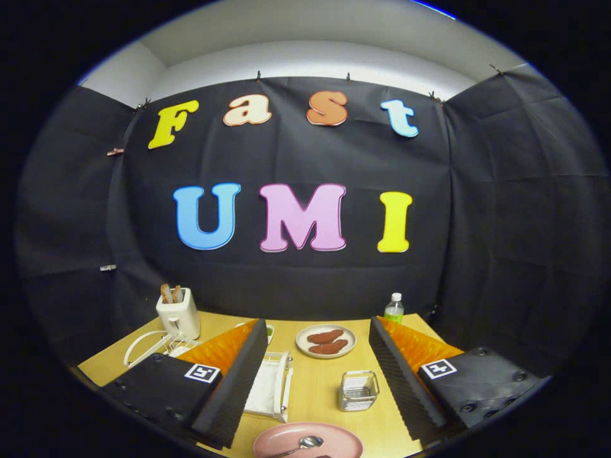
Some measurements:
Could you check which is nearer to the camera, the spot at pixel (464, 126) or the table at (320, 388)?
Going with the table at (320, 388).
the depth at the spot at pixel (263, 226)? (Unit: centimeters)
Its depth is about 81.1 centimeters.
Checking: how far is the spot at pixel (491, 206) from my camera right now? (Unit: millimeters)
Depth: 636 millimeters.
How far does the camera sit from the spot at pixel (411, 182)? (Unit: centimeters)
The spot at pixel (411, 182) sits about 84.6 centimeters away.
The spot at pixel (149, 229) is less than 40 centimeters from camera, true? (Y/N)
N
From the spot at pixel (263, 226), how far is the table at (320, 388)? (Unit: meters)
Straight line: 0.672 meters.
